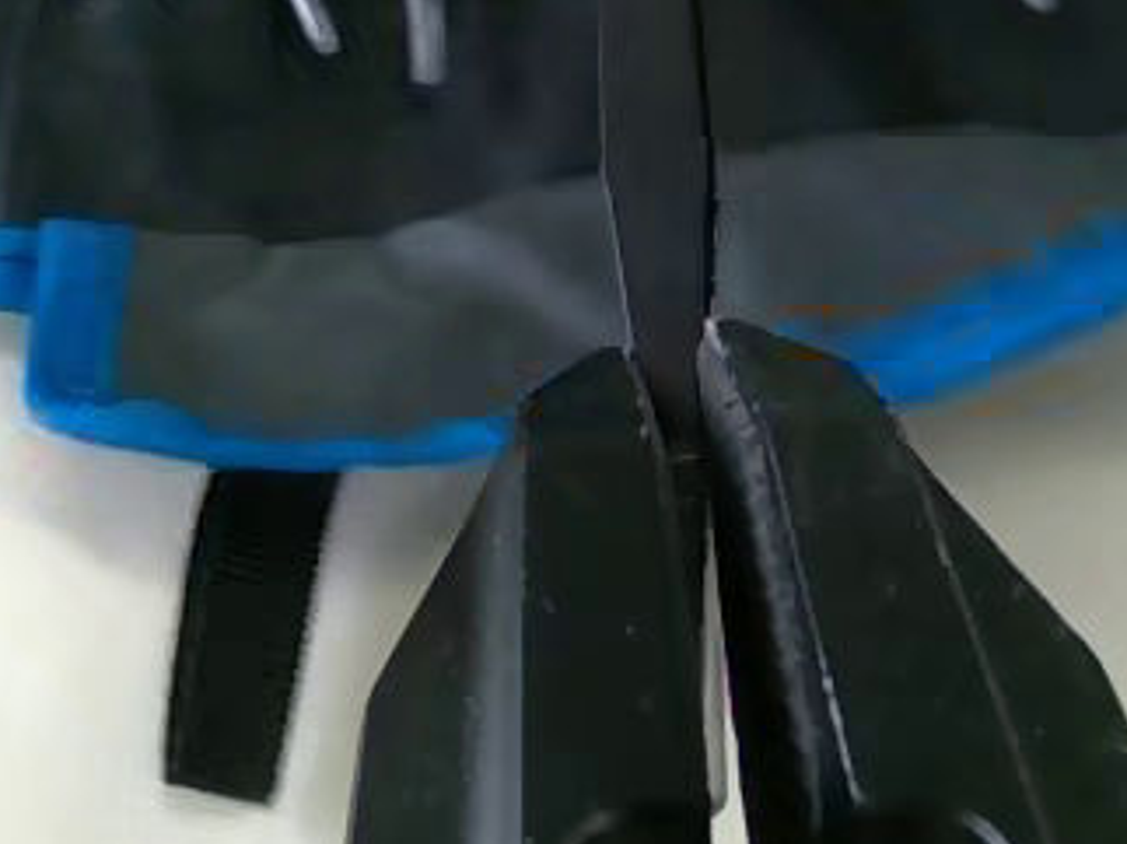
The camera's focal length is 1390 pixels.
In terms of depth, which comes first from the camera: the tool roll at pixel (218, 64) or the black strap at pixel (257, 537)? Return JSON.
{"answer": "black strap"}
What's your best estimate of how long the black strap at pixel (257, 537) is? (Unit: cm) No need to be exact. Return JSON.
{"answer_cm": 4}
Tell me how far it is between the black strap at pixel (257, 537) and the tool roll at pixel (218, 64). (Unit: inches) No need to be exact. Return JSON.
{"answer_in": 3}
